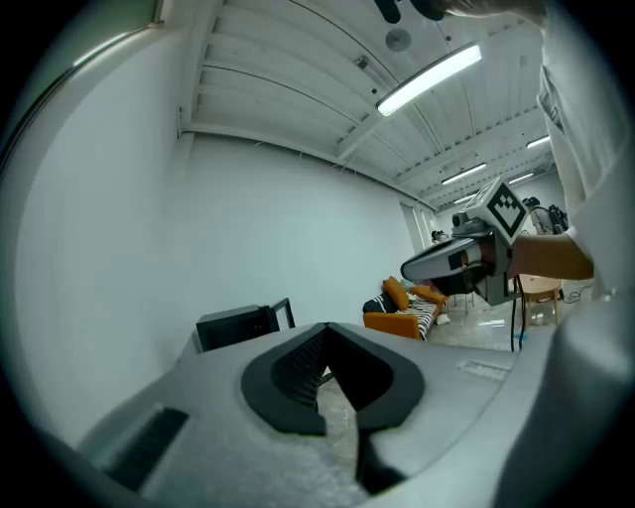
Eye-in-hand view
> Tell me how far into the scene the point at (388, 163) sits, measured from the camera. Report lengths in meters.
2.56 meters
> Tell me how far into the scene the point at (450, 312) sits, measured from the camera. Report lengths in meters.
1.91 meters
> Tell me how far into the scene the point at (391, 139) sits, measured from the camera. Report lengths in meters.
1.91 meters
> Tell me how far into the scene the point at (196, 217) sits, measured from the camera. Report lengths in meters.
1.03 meters
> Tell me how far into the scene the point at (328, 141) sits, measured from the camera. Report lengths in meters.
1.86 meters
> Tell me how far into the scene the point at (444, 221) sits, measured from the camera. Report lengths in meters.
5.02 meters
